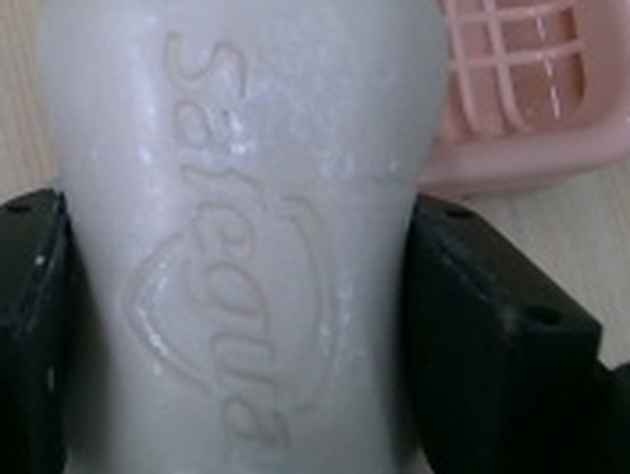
The range from the camera to the spot at pixel (492, 436) is 7.4 cm.
The direct distance between the spot at pixel (343, 137) and the spot at pixel (101, 454) works out to 3.7 cm.
Between the spot at pixel (105, 365) and the spot at pixel (492, 436), the distance is 3.6 cm.
The 3D distance between the spot at pixel (94, 33) and the spot at pixel (414, 368) comes to 4.7 cm.
From the lens, the spot at pixel (485, 23) is about 17.6 cm away.
The range from the camera to the spot at pixel (101, 454) is 7.3 cm.
The photo places the spot at pixel (105, 365) at a depth of 7.3 cm.
By my estimate, the spot at pixel (94, 33) is 7.1 cm from the camera.
